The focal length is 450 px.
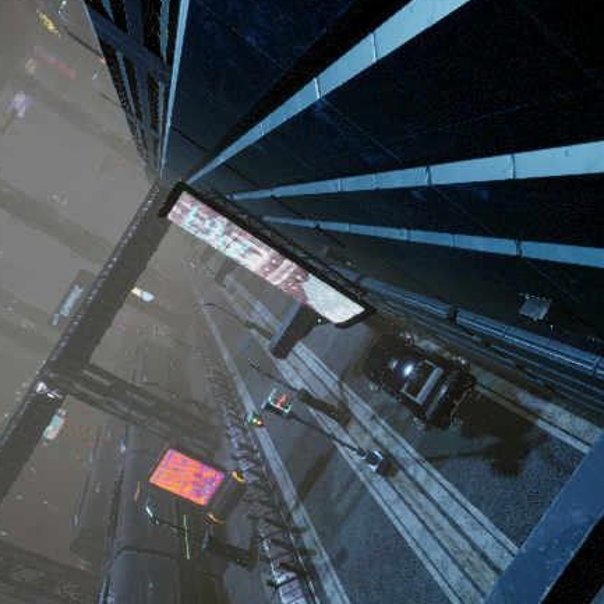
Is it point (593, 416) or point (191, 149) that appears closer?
point (191, 149)

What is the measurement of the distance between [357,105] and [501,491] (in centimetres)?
1289

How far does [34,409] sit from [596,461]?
26850 mm

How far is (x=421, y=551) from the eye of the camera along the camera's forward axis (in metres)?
13.7

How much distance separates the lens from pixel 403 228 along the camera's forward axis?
453 centimetres

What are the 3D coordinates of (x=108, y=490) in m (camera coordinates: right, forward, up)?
(-15.10, 33.21, -14.50)

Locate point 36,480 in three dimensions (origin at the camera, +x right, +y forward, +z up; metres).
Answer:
(-34.39, 54.39, -23.02)

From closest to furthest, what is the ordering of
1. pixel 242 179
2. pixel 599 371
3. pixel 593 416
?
pixel 599 371, pixel 242 179, pixel 593 416

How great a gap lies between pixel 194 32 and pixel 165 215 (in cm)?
950

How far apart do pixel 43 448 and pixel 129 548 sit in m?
50.9

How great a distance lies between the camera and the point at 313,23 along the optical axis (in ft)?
6.78

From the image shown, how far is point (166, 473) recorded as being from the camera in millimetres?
28436

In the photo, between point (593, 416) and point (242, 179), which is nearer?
point (242, 179)

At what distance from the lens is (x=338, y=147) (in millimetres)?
3411

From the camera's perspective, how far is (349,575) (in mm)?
15332

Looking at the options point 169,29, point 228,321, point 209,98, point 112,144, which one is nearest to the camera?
point 209,98

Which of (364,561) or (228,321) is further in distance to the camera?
(228,321)

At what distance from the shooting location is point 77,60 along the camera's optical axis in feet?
218

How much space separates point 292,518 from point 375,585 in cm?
566

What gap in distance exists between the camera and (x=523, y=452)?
12.9 meters

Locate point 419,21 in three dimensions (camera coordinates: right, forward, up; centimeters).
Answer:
(44, 175, 108)

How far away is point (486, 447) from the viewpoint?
1386 cm

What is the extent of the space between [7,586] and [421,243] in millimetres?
34686
